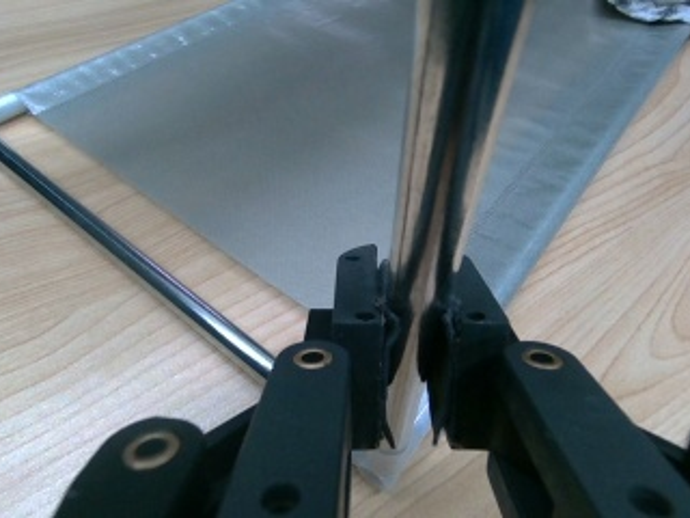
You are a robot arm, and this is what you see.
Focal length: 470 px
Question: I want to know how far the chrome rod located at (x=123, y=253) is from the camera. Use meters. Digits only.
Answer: 0.190

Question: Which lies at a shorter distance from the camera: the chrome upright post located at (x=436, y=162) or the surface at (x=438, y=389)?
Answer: chrome upright post located at (x=436, y=162)

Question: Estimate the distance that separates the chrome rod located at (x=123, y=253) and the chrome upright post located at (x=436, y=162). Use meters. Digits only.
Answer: 0.163

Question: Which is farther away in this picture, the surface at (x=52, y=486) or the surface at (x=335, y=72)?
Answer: surface at (x=335, y=72)

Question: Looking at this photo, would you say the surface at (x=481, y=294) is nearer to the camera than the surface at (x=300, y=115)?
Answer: Yes.

